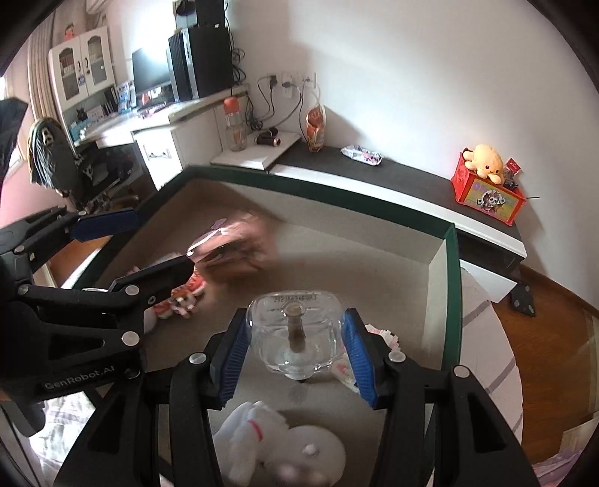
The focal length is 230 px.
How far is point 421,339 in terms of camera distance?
0.151m

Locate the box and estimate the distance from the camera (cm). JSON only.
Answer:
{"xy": [450, 292], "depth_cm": 13.0}

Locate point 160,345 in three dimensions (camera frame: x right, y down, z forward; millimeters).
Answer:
(-107, 70, 151)

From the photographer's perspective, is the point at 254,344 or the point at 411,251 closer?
the point at 254,344

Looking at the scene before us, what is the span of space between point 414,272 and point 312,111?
37.54 inches

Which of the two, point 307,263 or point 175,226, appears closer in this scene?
point 307,263

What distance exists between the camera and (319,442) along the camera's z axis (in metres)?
0.081

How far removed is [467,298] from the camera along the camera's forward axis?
0.555 feet

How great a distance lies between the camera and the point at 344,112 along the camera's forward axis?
35.38 inches

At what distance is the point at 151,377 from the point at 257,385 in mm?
90

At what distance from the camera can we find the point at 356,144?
100.2cm

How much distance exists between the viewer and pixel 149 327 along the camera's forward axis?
14.7 centimetres

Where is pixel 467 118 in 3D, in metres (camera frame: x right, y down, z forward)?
(0.741, -0.596, 0.646)

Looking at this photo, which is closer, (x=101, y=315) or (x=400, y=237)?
(x=101, y=315)

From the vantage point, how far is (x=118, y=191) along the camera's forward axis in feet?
4.763

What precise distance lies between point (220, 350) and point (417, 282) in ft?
0.574

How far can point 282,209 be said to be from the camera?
0.223 metres

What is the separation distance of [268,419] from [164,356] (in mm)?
102

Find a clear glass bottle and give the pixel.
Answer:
(295, 335)
